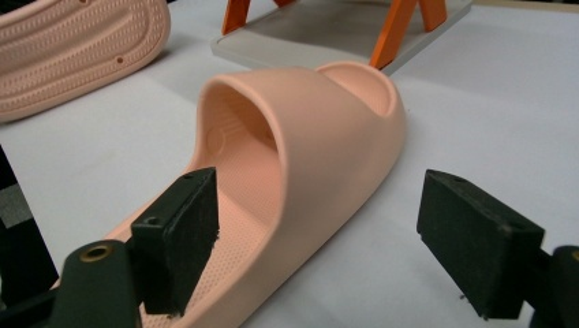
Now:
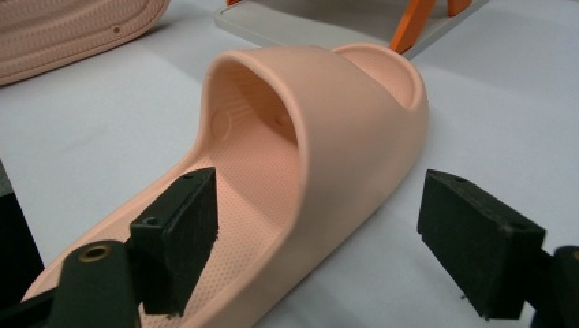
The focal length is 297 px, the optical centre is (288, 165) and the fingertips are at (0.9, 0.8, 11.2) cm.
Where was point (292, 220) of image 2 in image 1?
[278, 219]
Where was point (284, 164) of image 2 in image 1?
[275, 174]
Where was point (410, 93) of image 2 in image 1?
[386, 103]
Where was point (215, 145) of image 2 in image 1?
[210, 159]
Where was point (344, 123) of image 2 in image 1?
[321, 132]
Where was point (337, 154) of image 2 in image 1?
[315, 159]
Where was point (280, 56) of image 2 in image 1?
[263, 77]
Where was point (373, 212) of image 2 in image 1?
[356, 211]
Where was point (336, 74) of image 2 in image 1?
[313, 90]
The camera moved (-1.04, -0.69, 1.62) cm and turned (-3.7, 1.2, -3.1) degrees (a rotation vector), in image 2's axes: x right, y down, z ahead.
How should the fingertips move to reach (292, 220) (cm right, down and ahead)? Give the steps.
In image 1: (278, 219)
Lens distortion: small
Corrected for the turn = (278, 219) rotated by (3.7, -1.2, 3.1) degrees = (270, 199)
Parallax in x = 270 - 292 = -22 px
Pixels from centre = 270 - 288 = -18 px
Depth = (focal length * move right - pixels from centre * move ahead) / parallax = (297 * (-1.04) - (-18) * 1.62) / (-22) = (-308.88 - (-29.16)) / (-22) = -279.72 / (-22) = 12.7 cm
Right of the camera = (x - centre x) * depth / focal length = (292 - 288) * 12.7 / 297 = 0.2 cm
Down from the camera = (y - centre y) * depth / focal length = (220 - 165) * 12.7 / 297 = 2.4 cm
Offset = (right, down, depth) - fingertips = (0.2, 2.4, 12.7) - (0.9, 0.8, 11.2) = (-0.7, 1.6, 1.5) cm
Is that point where the fingertips would close? no
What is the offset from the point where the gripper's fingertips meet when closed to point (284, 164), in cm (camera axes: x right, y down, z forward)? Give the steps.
In image 1: (275, 174)
Lens distortion: small
Corrected for the turn = (275, 174) rotated by (3.7, -1.2, 3.1) degrees = (269, 154)
Parallax in x = 269 - 284 = -15 px
Pixels from centre = 269 - 288 = -19 px
Depth = (focal length * move right - pixels from centre * move ahead) / parallax = (297 * (-1.04) - (-19) * 1.62) / (-15) = (-308.88 - (-30.78)) / (-15) = -278.1 / (-15) = 18.5 cm
Right of the camera = (x - centre x) * depth / focal length = (284 - 288) * 18.5 / 297 = -0.2 cm
Down from the camera = (y - centre y) * depth / focal length = (164 - 165) * 18.5 / 297 = -0.1 cm
Offset = (right, down, depth) - fingertips = (-0.2, -0.1, 18.5) - (0.9, 0.8, 11.2) = (-1.1, -0.9, 7.3) cm
Is that point where the fingertips would close? no
